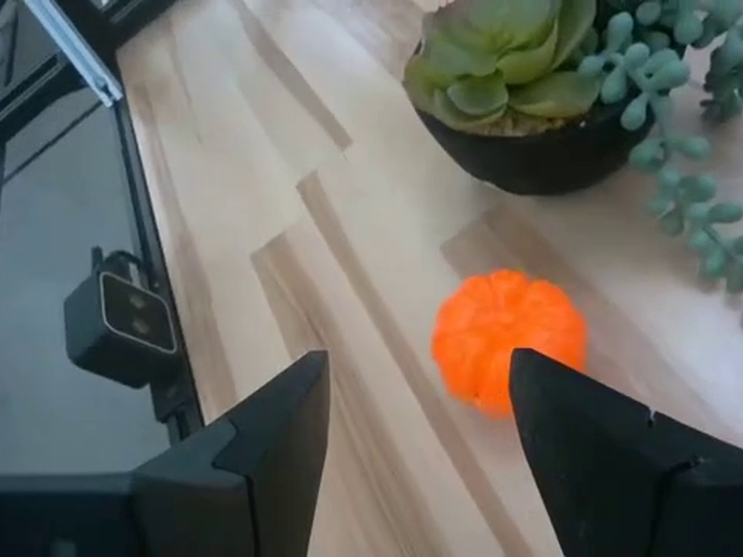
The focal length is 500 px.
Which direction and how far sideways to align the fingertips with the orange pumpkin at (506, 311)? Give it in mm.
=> right: 34 millimetres
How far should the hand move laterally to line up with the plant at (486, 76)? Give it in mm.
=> right: 27 millimetres
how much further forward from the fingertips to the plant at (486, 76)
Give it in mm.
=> 85 millimetres
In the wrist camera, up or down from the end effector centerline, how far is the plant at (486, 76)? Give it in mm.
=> up: 61 millimetres
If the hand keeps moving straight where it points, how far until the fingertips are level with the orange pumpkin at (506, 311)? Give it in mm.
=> 58 millimetres
